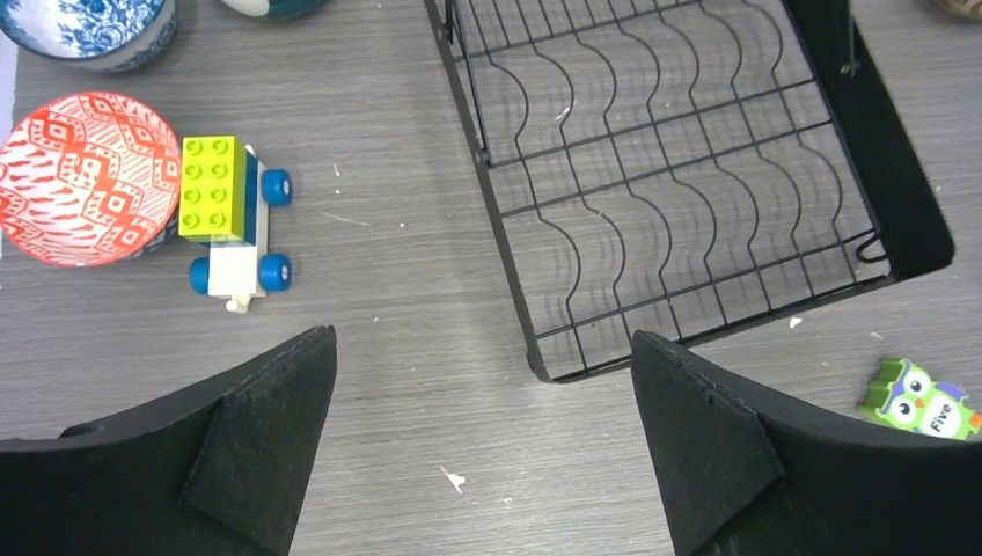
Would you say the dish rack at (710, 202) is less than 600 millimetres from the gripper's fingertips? Yes.
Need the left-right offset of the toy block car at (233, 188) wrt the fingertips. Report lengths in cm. 15.8 to the left
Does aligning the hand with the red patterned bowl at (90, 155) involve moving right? No.
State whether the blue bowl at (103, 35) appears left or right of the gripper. left
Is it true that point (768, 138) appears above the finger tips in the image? Yes.
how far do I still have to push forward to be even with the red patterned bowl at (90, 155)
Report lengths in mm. 214
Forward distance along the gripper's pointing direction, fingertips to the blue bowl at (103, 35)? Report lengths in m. 0.302
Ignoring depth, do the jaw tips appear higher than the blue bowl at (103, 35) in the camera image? No.
